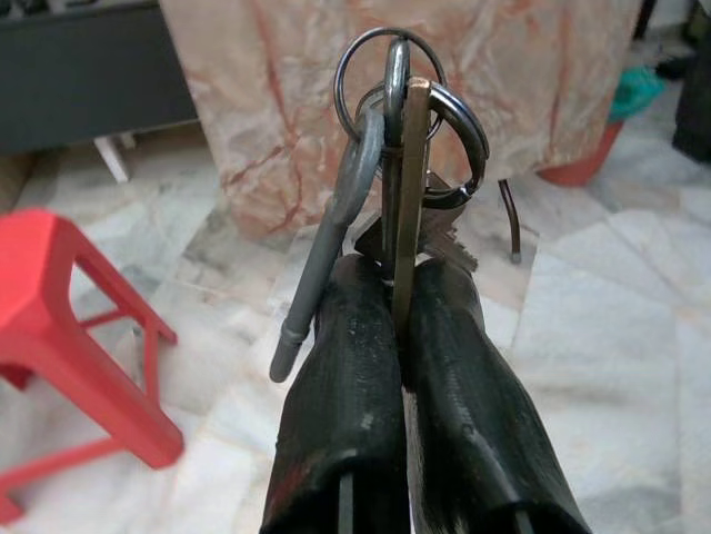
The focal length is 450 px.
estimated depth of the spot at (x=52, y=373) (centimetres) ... 63.4
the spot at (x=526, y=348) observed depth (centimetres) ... 97.0
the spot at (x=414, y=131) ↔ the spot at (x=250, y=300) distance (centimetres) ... 110.1
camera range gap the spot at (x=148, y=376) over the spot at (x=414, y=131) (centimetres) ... 78.3
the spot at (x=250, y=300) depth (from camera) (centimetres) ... 112.9
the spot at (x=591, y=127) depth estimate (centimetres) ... 100.8
